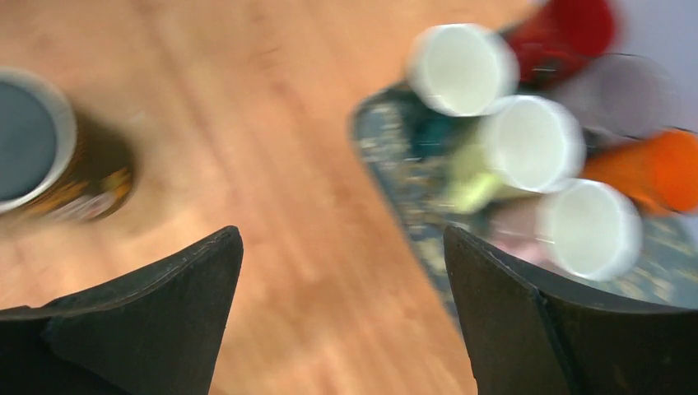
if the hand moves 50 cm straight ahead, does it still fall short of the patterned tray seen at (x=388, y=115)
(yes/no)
no
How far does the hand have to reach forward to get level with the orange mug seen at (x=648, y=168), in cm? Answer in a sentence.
Looking down the gripper's axis, the fingertips are behind the orange mug seen at (x=648, y=168) by 15.9 cm.
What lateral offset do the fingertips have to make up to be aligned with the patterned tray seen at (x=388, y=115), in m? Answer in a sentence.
The left-right offset of the patterned tray seen at (x=388, y=115) with respect to the end effector is 0.054 m to the right.
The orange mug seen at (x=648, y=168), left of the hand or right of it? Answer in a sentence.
Aligning the TCP with the orange mug seen at (x=648, y=168) requires a shift to the right.
